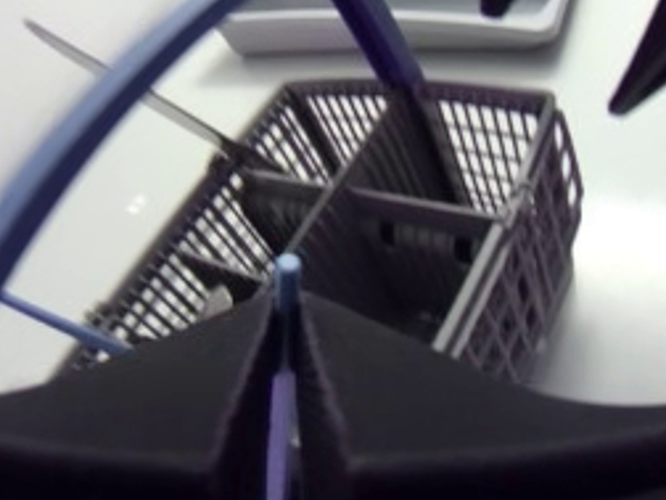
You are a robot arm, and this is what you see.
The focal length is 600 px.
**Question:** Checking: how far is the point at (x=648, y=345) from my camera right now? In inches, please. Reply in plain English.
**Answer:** About 10.3 in from the camera.

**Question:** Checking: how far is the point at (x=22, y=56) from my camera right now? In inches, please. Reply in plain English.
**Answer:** About 25.5 in from the camera.

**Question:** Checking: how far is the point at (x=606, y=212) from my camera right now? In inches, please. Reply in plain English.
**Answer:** About 12.4 in from the camera.

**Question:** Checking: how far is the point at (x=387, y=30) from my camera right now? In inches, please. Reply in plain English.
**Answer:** About 9.2 in from the camera.

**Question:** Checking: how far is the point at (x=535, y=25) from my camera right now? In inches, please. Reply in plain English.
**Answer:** About 15.2 in from the camera.

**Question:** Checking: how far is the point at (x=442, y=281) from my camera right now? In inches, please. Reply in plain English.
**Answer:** About 10.3 in from the camera.

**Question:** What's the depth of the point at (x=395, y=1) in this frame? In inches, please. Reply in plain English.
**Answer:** Depth: 20.5 in.

